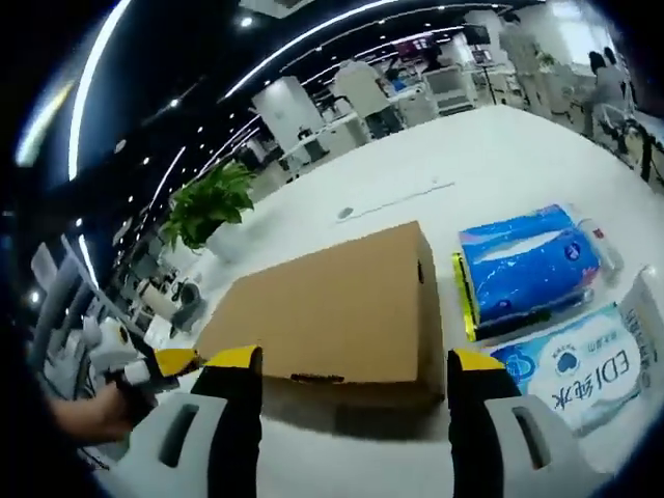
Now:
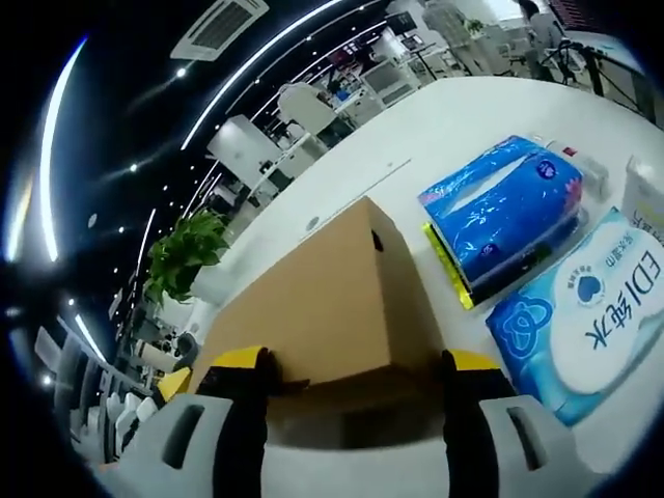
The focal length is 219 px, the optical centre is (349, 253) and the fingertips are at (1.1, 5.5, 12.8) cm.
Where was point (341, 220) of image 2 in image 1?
[387, 237]
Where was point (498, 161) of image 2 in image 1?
[535, 228]
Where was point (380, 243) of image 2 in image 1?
[422, 274]
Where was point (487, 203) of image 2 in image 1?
[515, 264]
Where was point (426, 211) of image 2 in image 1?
[462, 249]
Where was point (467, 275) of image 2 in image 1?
[479, 316]
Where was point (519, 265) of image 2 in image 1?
[523, 318]
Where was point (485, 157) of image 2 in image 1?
[524, 218]
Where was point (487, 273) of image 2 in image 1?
[495, 319]
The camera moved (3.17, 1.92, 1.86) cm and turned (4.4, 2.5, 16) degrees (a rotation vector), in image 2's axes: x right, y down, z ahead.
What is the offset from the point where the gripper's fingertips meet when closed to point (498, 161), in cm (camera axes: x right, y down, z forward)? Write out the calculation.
Match in image 1: (535, 228)
Lens distortion: large, but it mostly cancels out here
With the camera's turn undone = (535, 228) rotated by (-4.4, -2.5, -16) degrees = (506, 199)
Shift in y = 199 − 161 = 38 px
Pixels from centre = 199 − 253 = -54 px
Depth = (focal length × move down − pixels from centre × move ahead) ÷ shift = (219 × 1.92 − (-54) × 1.86) ÷ 38 = (420.48 − (-100.44)) ÷ 38 = 520.92 ÷ 38 = 13.7 cm
Right of the camera ≈ 12.2 cm
Down from the camera ≈ -7.6 cm
From the fingertips = (right, down, depth) − fingertips = (12.2, -7.6, 13.7) − (1.1, 5.5, 12.8) = (11.1, -13.1, 0.9) cm
Is that point where the fingertips would close? no
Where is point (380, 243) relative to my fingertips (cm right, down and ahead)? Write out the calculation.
Match in image 1: (422, 274)
Lens distortion: too large to triangulate
Estimated depth ≈ 13.6 cm
Right of the camera = (x − centre x) × depth ÷ focal length = (380 − 349) × 13.6 ÷ 219 = 1.9 cm
Down from the camera = (y − centre y) × depth ÷ focal length = (243 − 253) × 13.6 ÷ 219 = -0.6 cm
From the fingertips = (right, down, depth) − fingertips = (1.9, -0.6, 13.6) − (1.1, 5.5, 12.8) = (0.8, -6.1, 0.8) cm
Is that point where the fingertips would close? no
